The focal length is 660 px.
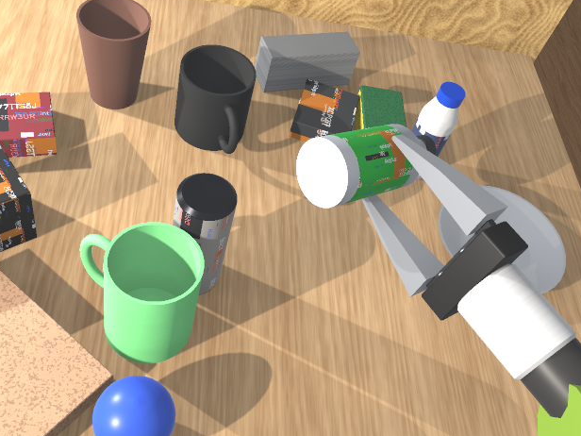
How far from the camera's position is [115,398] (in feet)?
1.73

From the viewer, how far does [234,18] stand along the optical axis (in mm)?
953

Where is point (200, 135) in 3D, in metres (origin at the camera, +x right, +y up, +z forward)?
(-0.104, 0.096, 0.771)

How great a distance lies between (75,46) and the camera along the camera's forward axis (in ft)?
2.78

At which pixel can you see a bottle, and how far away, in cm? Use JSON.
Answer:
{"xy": [356, 164], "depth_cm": 56.5}

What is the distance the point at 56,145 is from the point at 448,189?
0.44 m

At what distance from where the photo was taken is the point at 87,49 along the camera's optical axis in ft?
2.38

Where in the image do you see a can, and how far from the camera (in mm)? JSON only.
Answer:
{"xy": [207, 219], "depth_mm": 565}

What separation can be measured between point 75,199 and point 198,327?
0.643 ft

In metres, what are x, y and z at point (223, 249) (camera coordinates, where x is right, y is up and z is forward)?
(-0.063, -0.030, 0.621)

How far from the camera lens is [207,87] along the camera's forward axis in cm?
81.7

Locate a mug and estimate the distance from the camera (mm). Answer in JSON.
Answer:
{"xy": [150, 276], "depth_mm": 643}

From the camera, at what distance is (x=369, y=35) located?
39.32 inches

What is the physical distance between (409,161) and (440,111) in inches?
7.43

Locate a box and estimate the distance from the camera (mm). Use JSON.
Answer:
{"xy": [323, 111], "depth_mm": 832}

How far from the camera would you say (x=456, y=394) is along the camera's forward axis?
2.176 ft

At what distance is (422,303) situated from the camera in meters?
0.72
